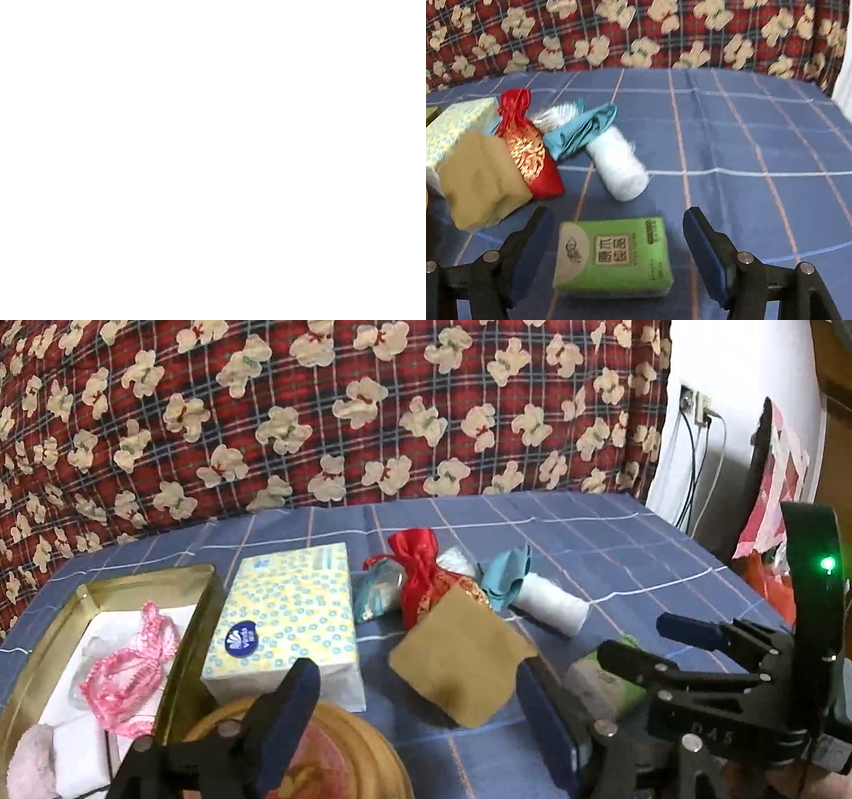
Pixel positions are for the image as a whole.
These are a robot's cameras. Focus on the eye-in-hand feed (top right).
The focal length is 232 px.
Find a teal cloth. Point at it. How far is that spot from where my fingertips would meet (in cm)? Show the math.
Where the fingertips would meet: at (618, 213), depth ≈ 12.9 cm
Teal cloth: at (582, 131), depth ≈ 21.4 cm
Ahead = object depth - fingertip depth = 21.4 - 12.9 = 8.5 cm
Right of the fingertips ≈ -3.3 cm
Down from the fingertips ≈ -5.3 cm
Distance = √(ahead² + right² + down²) = √(8.5² + (-3.3)² + (-5.3)²) = 10.5 cm
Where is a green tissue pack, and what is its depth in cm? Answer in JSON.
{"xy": [614, 257], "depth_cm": 12.2}
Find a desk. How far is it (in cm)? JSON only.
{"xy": [764, 154], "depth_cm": 21.6}
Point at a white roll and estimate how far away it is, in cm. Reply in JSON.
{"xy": [618, 167], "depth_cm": 18.2}
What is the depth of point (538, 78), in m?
0.426
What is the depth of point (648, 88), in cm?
35.8
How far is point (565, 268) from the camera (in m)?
0.118
